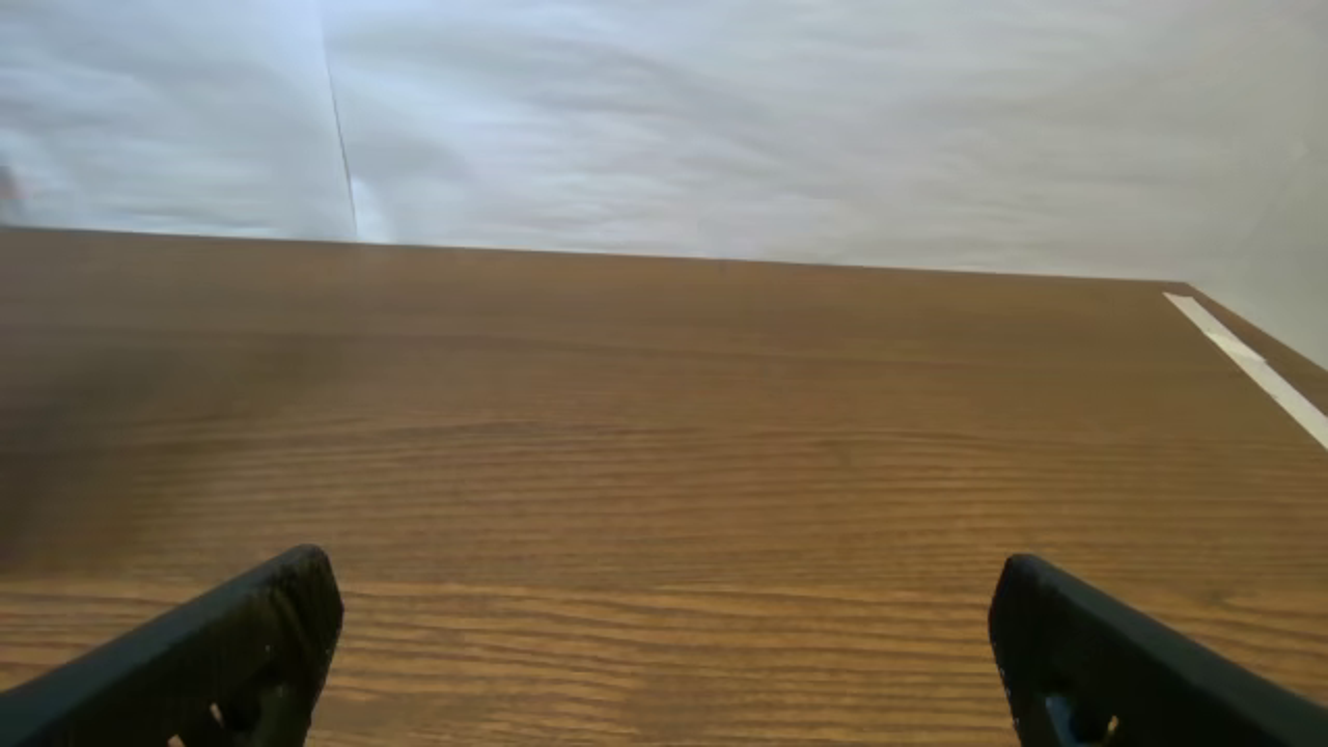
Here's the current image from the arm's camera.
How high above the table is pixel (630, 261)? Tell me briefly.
It's 0.0 in up.
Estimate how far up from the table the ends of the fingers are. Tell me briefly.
I'd estimate 6.7 in.
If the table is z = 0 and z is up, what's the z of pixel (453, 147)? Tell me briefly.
It's 3.6 in up.
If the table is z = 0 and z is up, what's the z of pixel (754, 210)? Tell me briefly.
Its height is 2.0 in.
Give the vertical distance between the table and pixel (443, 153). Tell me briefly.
Its height is 3.4 in.
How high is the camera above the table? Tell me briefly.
It's 9.8 in up.
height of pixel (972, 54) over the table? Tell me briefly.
Its height is 7.5 in.
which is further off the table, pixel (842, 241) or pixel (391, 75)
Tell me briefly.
Pixel (391, 75) is higher.
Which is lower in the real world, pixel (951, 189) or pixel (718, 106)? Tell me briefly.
It's pixel (951, 189).
